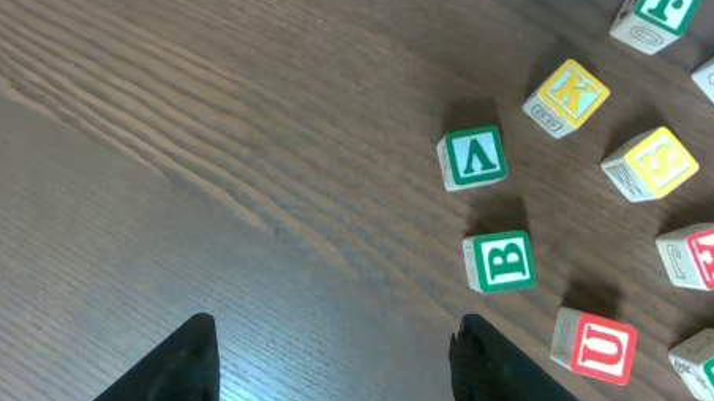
1. How wide is the yellow block @ (662, 161) from the gripper's point of view (cm)? Answer in JSON.
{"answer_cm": 3.0}
2. Need depth of the pale block @ (651, 22) from the camera. Use cm. Answer in JSON.
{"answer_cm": 29.0}
